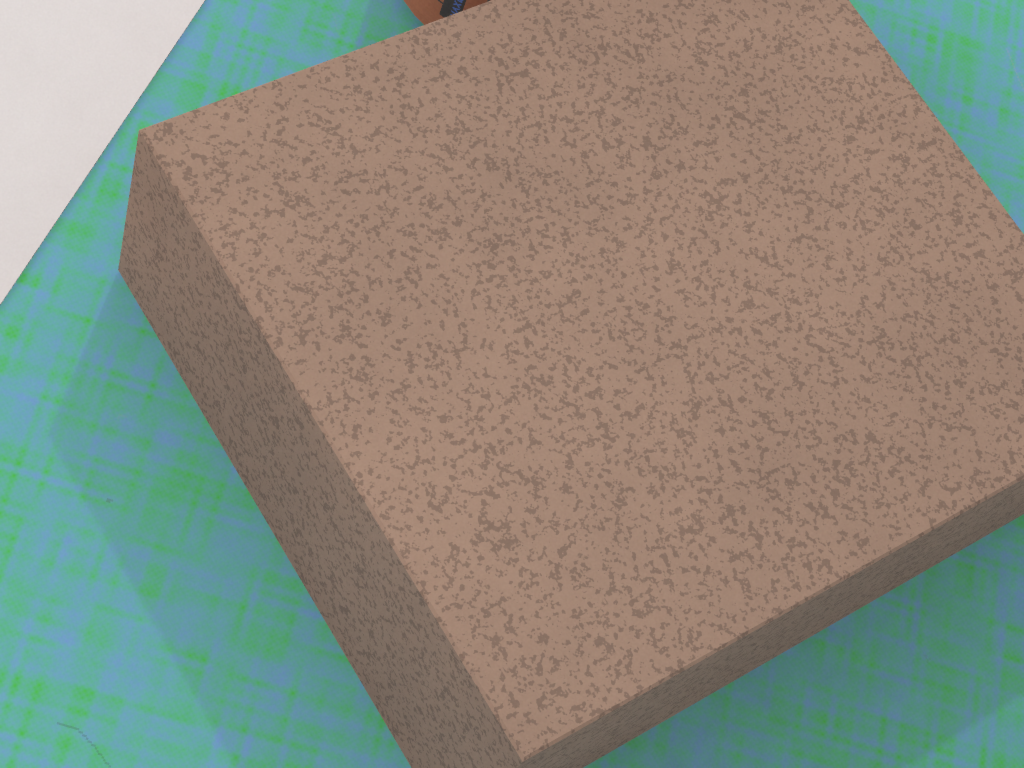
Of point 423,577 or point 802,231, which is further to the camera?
point 802,231

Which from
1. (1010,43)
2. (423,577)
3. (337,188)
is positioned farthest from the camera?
(1010,43)

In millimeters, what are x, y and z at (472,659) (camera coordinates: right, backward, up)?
(-10, -501, -68)

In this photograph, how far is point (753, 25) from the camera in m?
0.61

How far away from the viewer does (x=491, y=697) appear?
1.635 ft

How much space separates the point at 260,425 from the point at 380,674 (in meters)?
0.07

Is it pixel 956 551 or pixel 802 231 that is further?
pixel 956 551

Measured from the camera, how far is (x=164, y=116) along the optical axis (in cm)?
64.2

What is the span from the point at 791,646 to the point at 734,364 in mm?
99

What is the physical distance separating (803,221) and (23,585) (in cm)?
24.2

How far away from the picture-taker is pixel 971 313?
0.59 metres

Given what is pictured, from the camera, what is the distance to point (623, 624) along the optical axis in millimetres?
516

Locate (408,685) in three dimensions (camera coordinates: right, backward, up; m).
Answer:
(-0.027, -0.541, -0.080)

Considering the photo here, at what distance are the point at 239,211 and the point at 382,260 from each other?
4.0cm

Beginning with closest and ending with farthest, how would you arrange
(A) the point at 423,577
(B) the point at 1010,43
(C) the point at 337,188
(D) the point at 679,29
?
1. (A) the point at 423,577
2. (C) the point at 337,188
3. (D) the point at 679,29
4. (B) the point at 1010,43

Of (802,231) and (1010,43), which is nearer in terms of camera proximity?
(802,231)

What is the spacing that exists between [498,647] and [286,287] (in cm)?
11.1

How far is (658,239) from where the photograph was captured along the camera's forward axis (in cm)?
57.2

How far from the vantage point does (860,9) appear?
734 mm

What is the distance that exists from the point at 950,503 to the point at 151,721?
22.5 cm

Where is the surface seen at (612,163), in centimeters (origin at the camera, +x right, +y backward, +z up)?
(2.9, -58.0, 6.3)

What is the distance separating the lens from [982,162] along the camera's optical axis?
28.15 inches

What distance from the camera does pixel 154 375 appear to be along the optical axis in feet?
1.97
